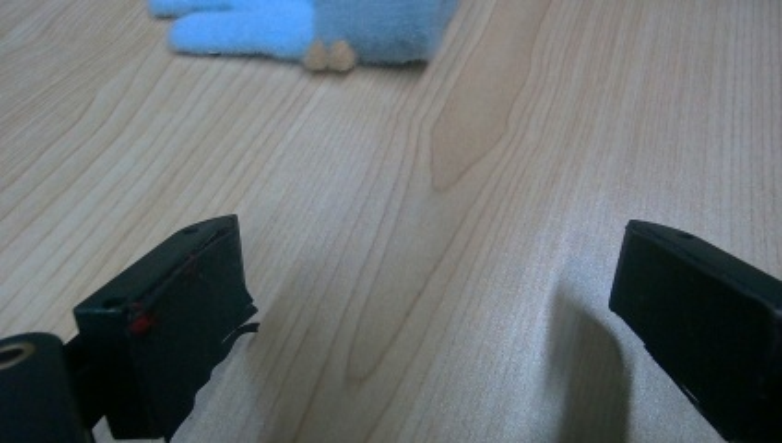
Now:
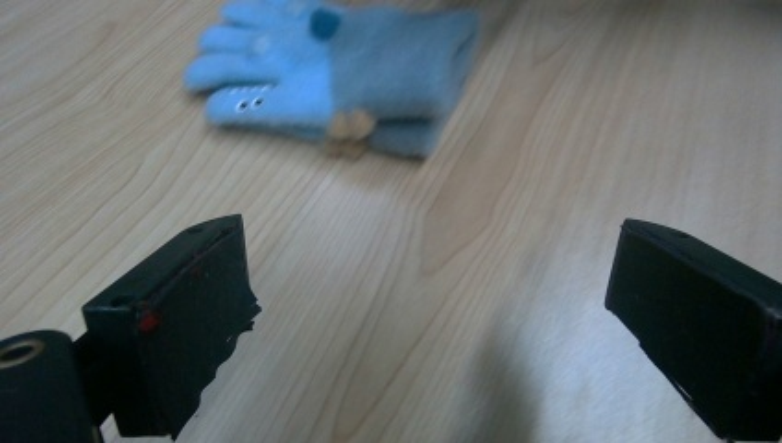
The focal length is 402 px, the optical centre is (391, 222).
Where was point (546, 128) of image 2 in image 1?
[559, 30]
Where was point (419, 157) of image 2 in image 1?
[419, 66]
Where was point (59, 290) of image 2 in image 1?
[0, 243]
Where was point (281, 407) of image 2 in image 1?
[280, 350]
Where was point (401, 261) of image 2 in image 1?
[408, 178]
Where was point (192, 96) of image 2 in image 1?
[150, 24]
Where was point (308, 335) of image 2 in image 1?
[307, 267]
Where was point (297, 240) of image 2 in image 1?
[285, 166]
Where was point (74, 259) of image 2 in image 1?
[17, 207]
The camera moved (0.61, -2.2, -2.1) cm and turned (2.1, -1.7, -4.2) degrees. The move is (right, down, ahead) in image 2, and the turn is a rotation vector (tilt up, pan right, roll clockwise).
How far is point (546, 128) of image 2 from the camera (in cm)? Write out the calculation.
Same point in image 1: (559, 30)
Lens distortion: small
With the camera's turn undone = (559, 30) rotated by (-2.1, 1.7, 4.2) degrees = (583, 58)
Shift in y = 58 - 128 = -70 px
Pixels from centre = 58 - 222 = -164 px
Depth = (focal length * move down - pixels from centre * move ahead) / shift = (402 * (-2.2) - (-164) * (-2.1)) / (-70) = (-884.4 - 344.4) / (-70) = -1228.8 / (-70) = 17.6 cm
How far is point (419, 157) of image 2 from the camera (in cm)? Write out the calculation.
Same point in image 1: (419, 66)
Lens distortion: small
With the camera's turn undone = (419, 66) rotated by (-2.1, 1.7, 4.2) degrees = (441, 85)
Shift in y = 85 - 157 = -72 px
Pixels from centre = 85 - 222 = -137 px
Depth = (focal length * move down - pixels from centre * move ahead) / shift = (402 * (-2.2) - (-137) * (-2.1)) / (-72) = (-884.4 - 287.7) / (-72) = -1172.1 / (-72) = 16.3 cm
